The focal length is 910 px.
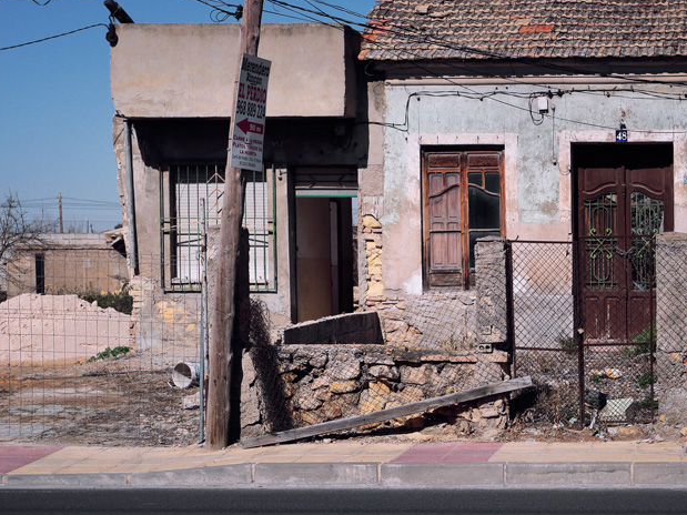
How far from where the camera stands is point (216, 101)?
1433 cm

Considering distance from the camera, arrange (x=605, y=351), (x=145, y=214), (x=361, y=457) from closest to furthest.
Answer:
(x=361, y=457), (x=605, y=351), (x=145, y=214)

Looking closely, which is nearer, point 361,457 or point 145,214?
point 361,457

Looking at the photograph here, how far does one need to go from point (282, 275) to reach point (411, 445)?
619cm

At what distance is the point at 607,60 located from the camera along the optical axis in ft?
46.2

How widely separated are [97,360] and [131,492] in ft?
26.9

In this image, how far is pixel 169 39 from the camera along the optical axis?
1432 centimetres

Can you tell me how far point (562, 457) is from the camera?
862 cm

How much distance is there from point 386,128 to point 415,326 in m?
3.26

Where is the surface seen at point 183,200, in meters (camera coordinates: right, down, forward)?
(-2.69, -0.96, 15.53)

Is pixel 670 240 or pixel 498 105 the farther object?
pixel 498 105

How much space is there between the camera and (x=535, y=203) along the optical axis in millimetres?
14490

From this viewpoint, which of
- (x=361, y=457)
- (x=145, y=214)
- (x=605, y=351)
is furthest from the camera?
(x=145, y=214)

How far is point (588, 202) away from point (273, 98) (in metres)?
5.40

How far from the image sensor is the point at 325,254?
17954mm

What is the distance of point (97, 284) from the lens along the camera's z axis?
32.7m

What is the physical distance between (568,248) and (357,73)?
174 inches

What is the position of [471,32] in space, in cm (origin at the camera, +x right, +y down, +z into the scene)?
(209, -367, 1479)

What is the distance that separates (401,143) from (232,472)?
24.5 feet

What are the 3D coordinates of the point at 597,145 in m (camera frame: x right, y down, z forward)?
(4.14, -1.82, 14.66)

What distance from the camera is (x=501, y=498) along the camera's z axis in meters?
7.65

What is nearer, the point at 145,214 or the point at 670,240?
the point at 670,240

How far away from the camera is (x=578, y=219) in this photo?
48.6 ft
